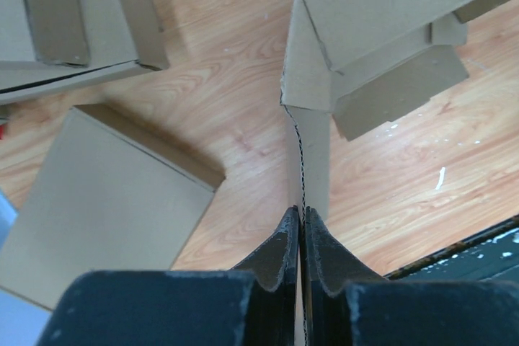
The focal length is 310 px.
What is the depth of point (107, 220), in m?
0.375
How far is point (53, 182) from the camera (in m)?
0.359
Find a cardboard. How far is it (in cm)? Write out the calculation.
Pixel: (120, 196)
Edge pixels: (33, 186), (171, 263)
Apparent size = √((171 − 33)² + (263 − 186)²) = 158 px
Real size ≈ 18.1 cm
Distance = focal length × real size ÷ apparent size = 310 × 18.1 ÷ 158 = 35.5 cm
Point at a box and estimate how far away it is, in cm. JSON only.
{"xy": [40, 37], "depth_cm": 21.6}
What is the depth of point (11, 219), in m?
0.429
